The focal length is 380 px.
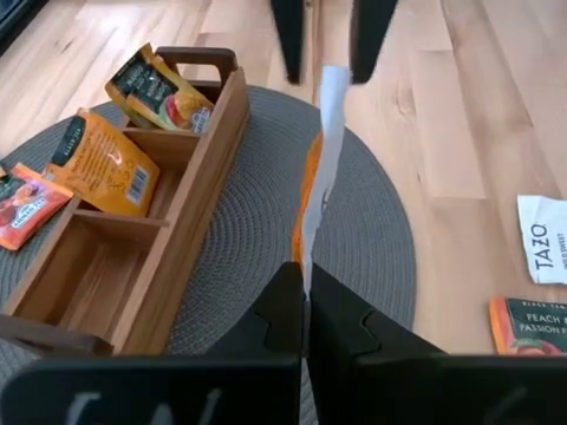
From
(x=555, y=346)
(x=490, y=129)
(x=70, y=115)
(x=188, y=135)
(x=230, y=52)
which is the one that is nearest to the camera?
(x=555, y=346)

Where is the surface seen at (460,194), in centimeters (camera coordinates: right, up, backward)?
(12.9, 1.3, -28.5)

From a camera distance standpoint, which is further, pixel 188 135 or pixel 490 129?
pixel 490 129

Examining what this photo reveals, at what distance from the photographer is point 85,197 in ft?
0.769

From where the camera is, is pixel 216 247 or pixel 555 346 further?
pixel 216 247

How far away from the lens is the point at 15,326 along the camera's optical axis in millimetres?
174

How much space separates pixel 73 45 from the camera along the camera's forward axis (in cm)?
44.9

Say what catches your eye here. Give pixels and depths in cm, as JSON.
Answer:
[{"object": "wooden tray", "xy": [141, 230], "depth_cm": 23.3}]

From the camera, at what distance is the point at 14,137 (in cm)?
35.8

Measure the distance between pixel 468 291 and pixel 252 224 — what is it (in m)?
0.148

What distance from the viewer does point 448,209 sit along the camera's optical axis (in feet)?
0.912

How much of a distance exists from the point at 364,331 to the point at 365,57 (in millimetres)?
62

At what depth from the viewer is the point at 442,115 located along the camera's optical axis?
13.21 inches

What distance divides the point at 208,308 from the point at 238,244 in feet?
0.162

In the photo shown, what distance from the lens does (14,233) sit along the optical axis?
281 mm

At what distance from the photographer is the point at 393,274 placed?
25.0 cm

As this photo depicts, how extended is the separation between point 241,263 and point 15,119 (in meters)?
0.297

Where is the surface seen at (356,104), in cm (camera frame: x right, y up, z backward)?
(6.5, 9.8, -35.1)
